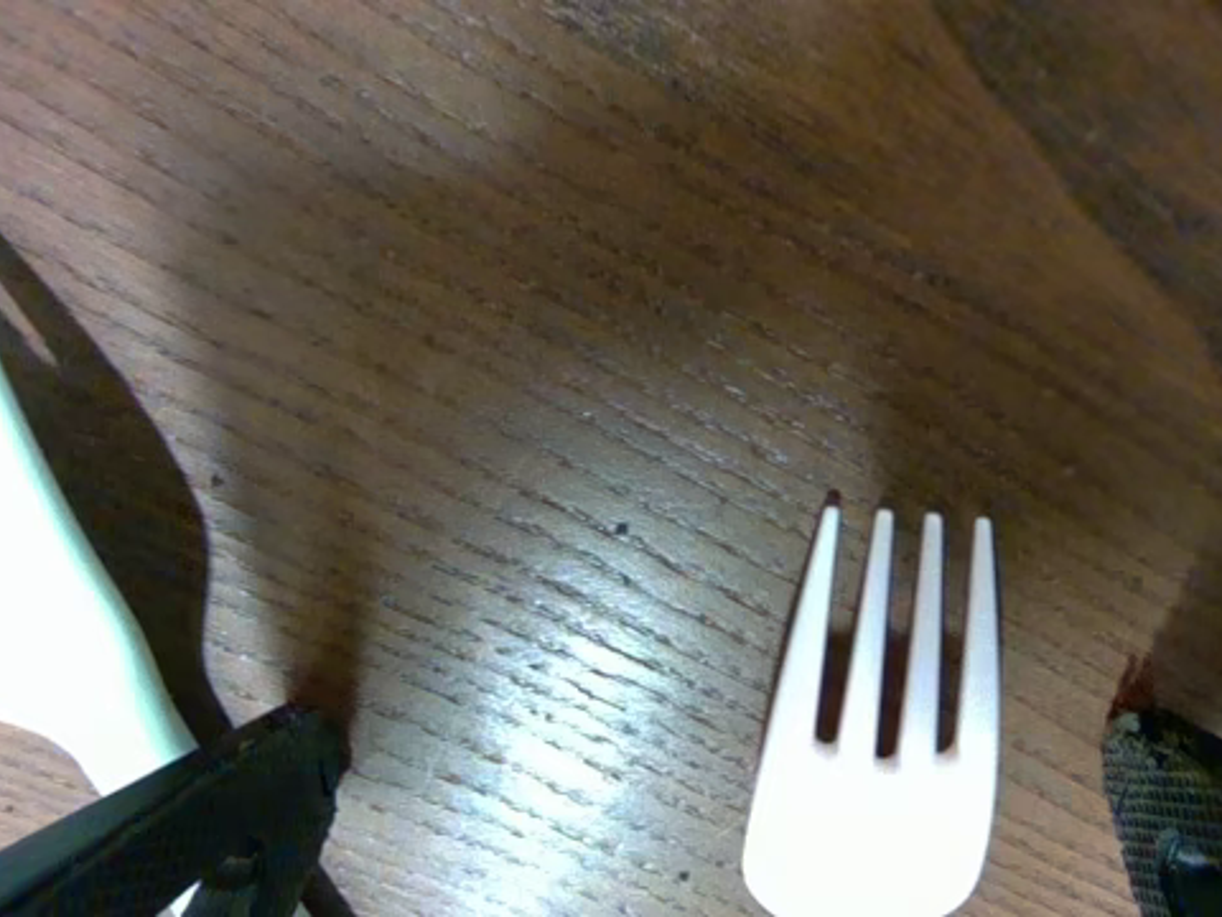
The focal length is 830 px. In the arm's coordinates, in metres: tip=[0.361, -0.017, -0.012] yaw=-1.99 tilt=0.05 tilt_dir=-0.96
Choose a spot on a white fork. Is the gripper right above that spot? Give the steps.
White fork: at (866, 836)
Spot straight below the gripper: (703, 751)
Offset right in the image ≈ 0.018 m
Offset up in the image ≈ -0.006 m
Image right, in the arm's axes = (cos(yaw), sin(yaw)) = (cos(-1.99), sin(-1.99)) = (-0.407, -0.913)
Image up, in the arm's axes = (-sin(yaw), cos(yaw)) = (0.913, -0.407)
Move = offset right × image right + offset up × image up = 0.018 × (-0.407, -0.913) + (-0.006) × (0.913, -0.407) = (-0.013, -0.014) m
New position = tip + move = (0.361, -0.017) + (-0.013, -0.014) = (0.348, -0.031) m
Length of the move = √((-0.013)² + (-0.014)²) = 0.019 m
Lined up (within 0.02 m)? 0.019 < 0.02, so yes
